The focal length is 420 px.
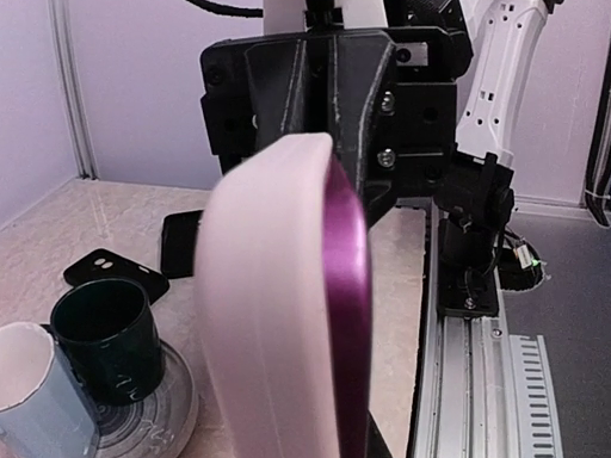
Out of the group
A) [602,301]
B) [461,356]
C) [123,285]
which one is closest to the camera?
[123,285]

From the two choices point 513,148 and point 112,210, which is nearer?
point 513,148

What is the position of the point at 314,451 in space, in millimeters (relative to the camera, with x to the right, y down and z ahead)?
(1, 35, 60)

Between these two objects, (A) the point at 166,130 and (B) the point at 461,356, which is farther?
(A) the point at 166,130

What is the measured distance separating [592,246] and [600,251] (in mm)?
16

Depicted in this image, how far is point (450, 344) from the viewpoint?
1.307ft

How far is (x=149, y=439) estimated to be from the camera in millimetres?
303

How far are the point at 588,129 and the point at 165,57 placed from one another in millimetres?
748

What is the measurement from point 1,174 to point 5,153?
41mm

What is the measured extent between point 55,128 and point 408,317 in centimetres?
77.6

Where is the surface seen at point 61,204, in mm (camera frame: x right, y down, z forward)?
(-459, -42, 701)

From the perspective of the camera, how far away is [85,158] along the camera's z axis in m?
0.848

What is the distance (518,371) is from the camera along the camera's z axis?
35.6 cm

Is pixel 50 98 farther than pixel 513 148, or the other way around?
pixel 50 98

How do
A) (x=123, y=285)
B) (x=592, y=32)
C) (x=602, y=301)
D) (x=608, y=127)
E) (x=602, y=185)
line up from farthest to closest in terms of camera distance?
(x=602, y=185), (x=608, y=127), (x=592, y=32), (x=602, y=301), (x=123, y=285)

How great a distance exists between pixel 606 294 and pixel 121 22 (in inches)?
35.59

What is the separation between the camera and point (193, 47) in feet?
2.213

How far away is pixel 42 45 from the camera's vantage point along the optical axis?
67.8 centimetres

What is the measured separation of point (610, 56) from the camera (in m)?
0.491

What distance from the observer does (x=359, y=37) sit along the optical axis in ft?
0.426

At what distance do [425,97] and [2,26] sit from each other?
802 mm

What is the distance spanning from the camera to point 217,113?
6.32 inches

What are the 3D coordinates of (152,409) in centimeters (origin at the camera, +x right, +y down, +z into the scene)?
(-13.3, 15.8, 32.8)
